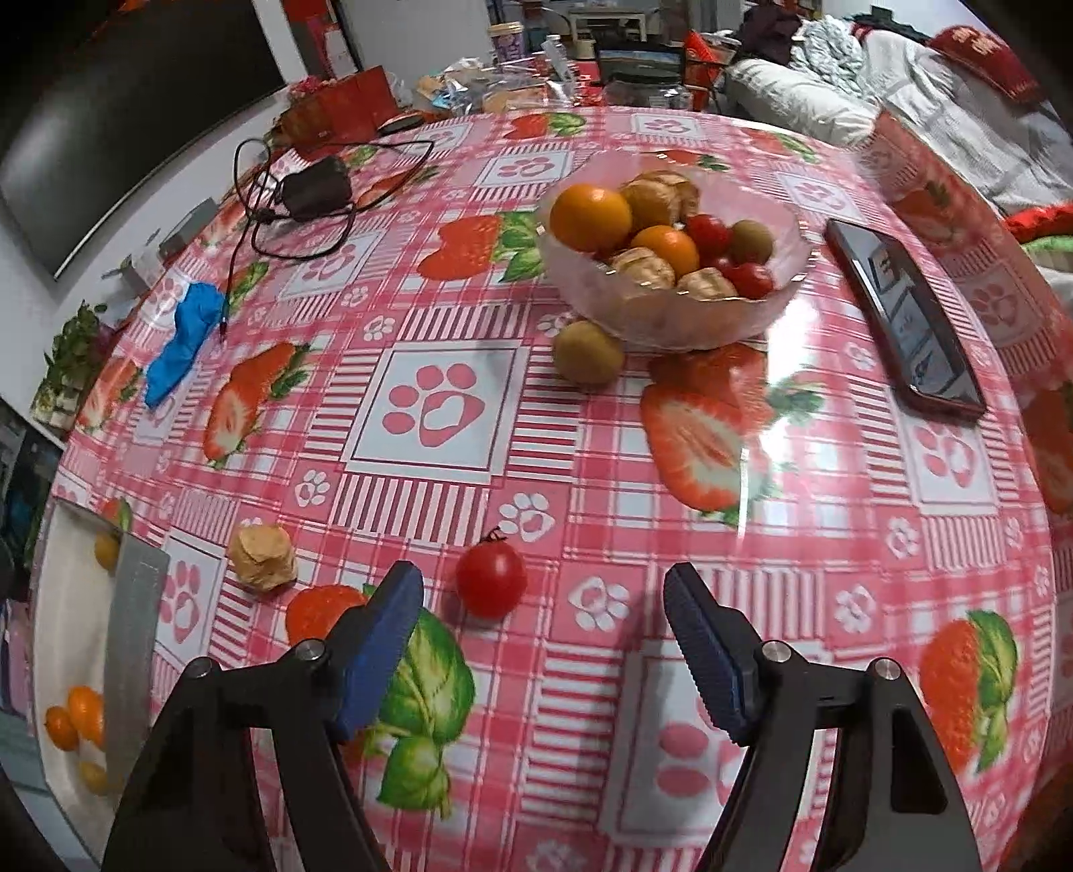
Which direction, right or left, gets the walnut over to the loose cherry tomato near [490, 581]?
Right.
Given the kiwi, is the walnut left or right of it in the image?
Left.
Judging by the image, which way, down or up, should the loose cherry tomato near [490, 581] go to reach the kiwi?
Up.
